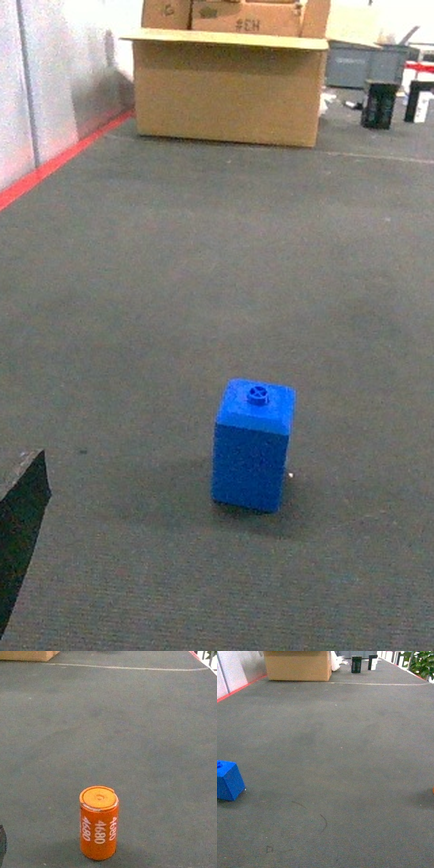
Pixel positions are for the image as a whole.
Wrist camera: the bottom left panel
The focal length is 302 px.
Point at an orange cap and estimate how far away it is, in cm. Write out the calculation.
Location: (99, 822)
Opposite edges: (99, 785), (99, 860)
Size in pixels = 860 − 785 = 75 px
Real size ≈ 9.1 cm
Distance from the camera = focal length × real size / size in pixels = 302 × 9.1 / 75 = 36.6 cm
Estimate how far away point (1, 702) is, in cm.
88.8
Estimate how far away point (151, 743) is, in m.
0.666
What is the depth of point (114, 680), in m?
1.133
